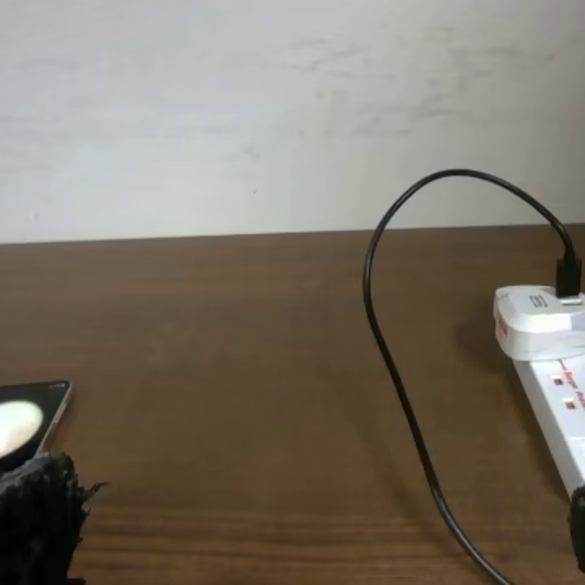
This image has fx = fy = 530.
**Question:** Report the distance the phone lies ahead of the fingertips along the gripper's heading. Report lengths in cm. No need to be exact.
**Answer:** 21

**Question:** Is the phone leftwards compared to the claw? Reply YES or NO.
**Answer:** YES

